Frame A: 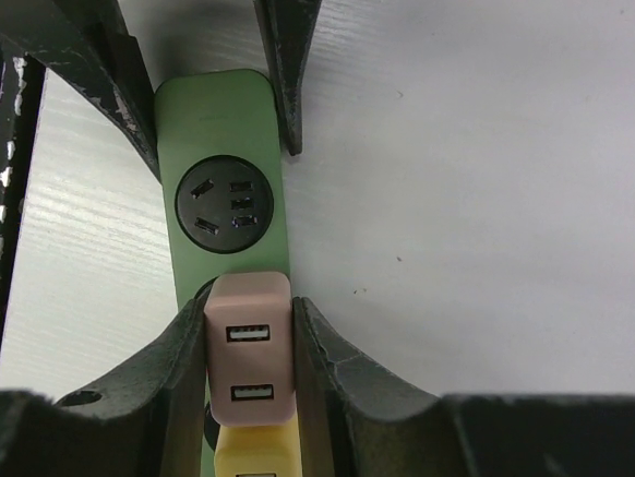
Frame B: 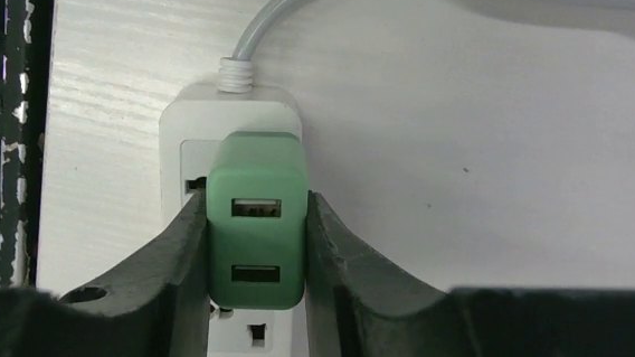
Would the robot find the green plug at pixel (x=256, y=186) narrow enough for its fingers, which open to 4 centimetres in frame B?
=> Yes.
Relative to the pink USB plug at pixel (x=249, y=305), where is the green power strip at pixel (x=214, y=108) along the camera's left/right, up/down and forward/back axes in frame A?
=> 1.3 centimetres to the left, 6.7 centimetres up, 3.8 centimetres forward.
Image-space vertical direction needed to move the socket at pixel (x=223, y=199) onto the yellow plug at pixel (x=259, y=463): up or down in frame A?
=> Down.
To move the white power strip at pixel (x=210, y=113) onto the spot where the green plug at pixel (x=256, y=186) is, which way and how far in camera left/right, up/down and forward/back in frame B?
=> 1.6 centimetres to the right, 2.1 centimetres down, 4.2 centimetres back.
